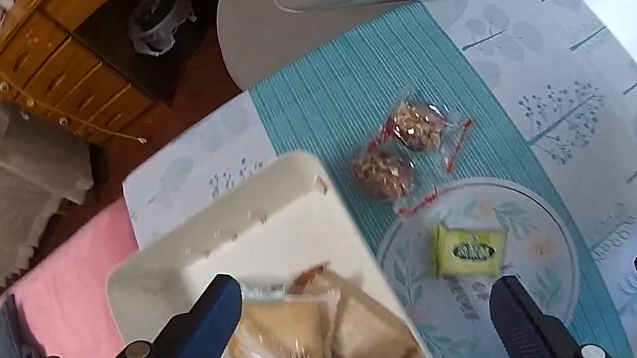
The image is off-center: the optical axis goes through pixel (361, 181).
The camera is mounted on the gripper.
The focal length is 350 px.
How many centimeters is the green packet from the camera along each axis? The axes are x right, y down, z forward; give signed x, y, z.
[8.7, 5.8, 30.0]
